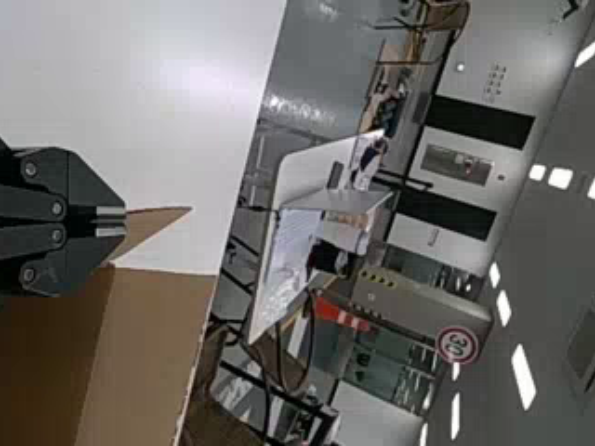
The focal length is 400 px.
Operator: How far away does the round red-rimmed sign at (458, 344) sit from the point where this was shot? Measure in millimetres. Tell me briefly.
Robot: The camera sees the round red-rimmed sign at (458, 344) at a depth of 4584 millimetres.
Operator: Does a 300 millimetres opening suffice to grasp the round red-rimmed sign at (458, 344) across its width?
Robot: no
